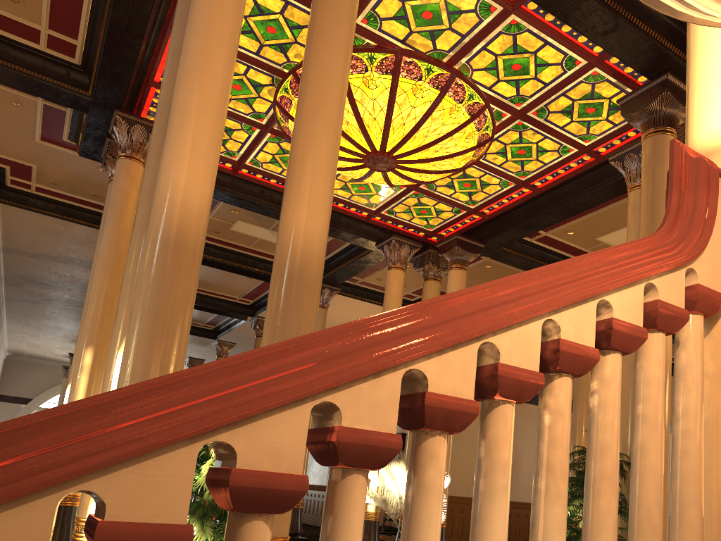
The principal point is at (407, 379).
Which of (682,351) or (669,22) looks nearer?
(682,351)

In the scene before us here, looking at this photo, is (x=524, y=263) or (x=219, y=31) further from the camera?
(x=524, y=263)

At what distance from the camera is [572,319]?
106 cm

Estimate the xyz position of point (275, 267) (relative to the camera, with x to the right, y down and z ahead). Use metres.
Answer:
(-0.92, -0.77, 4.18)

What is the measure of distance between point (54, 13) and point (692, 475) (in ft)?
27.8

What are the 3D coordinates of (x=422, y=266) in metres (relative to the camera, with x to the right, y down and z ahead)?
(0.23, -2.18, 11.81)

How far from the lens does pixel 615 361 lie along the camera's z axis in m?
1.14

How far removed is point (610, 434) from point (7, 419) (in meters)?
34.7

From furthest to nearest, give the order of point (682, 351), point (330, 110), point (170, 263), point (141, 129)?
point (141, 129) > point (330, 110) > point (170, 263) > point (682, 351)

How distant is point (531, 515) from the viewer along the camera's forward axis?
104cm

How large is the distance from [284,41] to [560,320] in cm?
722

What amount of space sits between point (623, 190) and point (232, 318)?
13.2m

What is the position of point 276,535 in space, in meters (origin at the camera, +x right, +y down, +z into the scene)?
(-0.82, 0.98, 3.85)

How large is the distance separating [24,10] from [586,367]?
8506mm

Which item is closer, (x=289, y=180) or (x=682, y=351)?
(x=682, y=351)

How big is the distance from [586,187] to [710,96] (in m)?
8.20

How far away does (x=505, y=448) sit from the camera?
0.97 meters

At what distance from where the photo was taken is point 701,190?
1.34m

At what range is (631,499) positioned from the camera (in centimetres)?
118

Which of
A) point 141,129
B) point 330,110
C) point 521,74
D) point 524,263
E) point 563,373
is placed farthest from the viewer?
point 524,263

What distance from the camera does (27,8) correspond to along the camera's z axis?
684cm

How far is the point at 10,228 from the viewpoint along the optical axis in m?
13.7

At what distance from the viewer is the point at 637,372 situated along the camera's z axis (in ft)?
4.02
